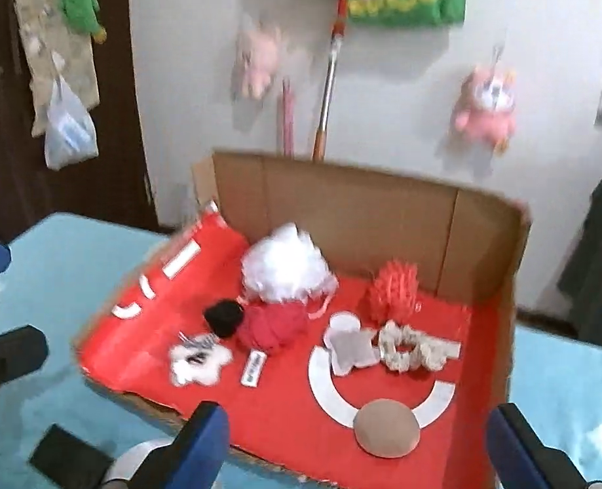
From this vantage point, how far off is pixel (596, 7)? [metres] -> It's 0.765 metres away.
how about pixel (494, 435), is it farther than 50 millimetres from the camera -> yes
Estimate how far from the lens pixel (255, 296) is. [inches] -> About 17.7 inches.
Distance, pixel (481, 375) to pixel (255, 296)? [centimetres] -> Roughly 25.3 centimetres.
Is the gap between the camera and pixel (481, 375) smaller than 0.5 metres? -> yes
